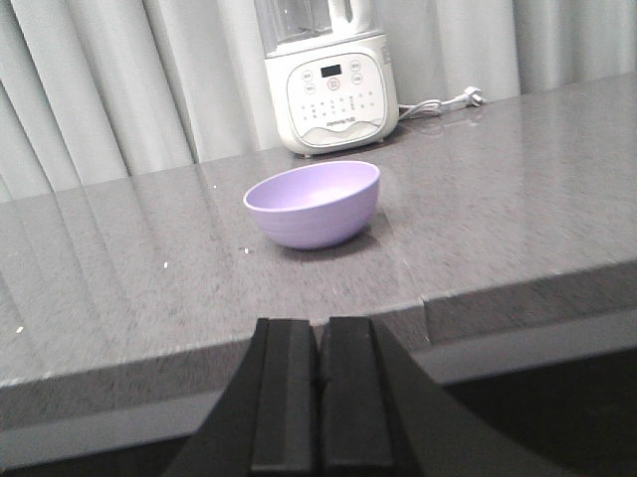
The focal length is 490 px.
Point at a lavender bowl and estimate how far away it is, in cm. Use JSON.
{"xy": [315, 206], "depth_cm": 41.2}
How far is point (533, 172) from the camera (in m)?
0.545
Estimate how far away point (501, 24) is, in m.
0.892
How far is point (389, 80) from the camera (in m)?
0.769
